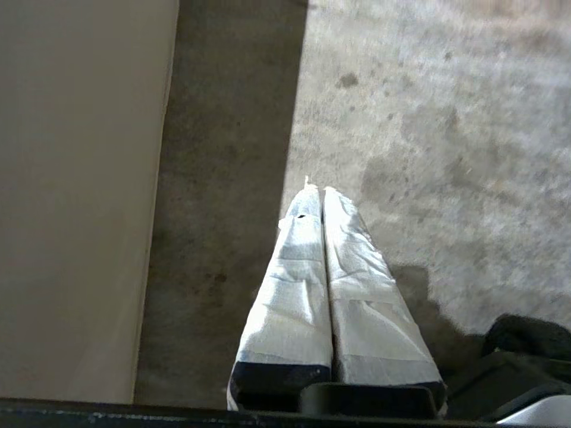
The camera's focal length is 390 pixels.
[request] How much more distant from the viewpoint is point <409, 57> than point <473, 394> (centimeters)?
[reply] approximately 17.9cm
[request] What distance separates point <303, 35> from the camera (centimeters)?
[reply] approximately 53.2cm
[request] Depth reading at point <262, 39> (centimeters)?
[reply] approximately 53.2cm
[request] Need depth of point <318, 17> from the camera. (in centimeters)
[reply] approximately 53.1cm
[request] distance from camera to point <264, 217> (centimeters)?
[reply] approximately 55.0cm
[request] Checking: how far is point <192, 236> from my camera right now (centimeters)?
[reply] approximately 55.1cm
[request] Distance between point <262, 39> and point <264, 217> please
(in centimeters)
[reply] approximately 24.8cm
